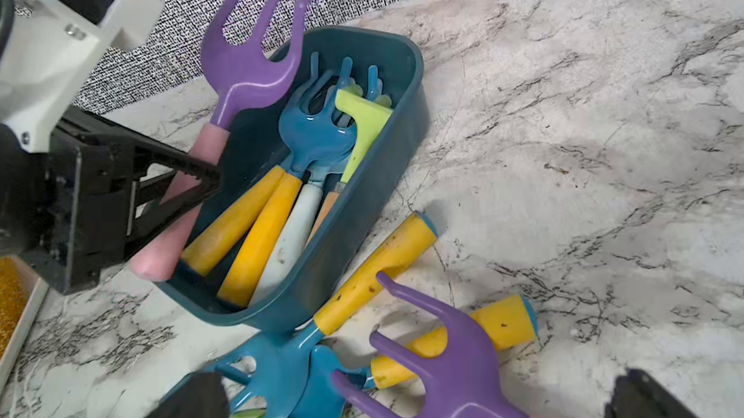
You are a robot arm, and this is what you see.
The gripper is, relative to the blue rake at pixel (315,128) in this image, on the right.
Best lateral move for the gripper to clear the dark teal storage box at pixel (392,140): right.
